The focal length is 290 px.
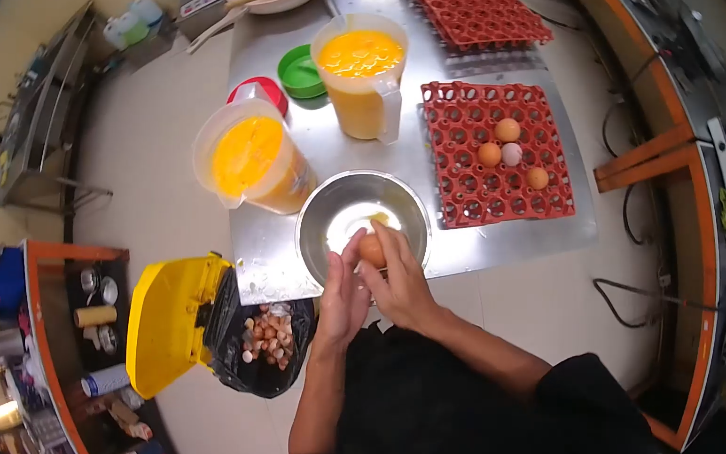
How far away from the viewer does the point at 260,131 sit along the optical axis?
0.378 metres

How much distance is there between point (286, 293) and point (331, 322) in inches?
9.36

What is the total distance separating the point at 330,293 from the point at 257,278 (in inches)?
11.14

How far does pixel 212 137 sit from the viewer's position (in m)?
0.357

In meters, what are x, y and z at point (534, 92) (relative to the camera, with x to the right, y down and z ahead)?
(0.374, -0.303, 0.508)

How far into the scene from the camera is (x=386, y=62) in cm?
37.2

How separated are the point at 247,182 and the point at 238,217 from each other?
20.1cm

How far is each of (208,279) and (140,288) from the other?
35.6 cm

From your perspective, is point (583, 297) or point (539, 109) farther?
point (583, 297)

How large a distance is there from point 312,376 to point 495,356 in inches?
9.59

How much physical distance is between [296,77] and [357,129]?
20.6 centimetres

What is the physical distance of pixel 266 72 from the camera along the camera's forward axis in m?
0.601

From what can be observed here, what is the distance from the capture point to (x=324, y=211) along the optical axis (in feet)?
1.614

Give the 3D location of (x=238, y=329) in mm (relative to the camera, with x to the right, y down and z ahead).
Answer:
(-437, 351, 897)

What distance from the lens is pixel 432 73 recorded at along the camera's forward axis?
59.7 cm

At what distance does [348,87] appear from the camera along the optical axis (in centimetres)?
36.7

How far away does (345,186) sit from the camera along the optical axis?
19.60 inches

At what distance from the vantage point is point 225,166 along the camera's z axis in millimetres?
372

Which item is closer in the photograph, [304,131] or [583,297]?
[304,131]

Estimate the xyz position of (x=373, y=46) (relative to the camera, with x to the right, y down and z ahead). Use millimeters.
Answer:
(15, -270, 372)
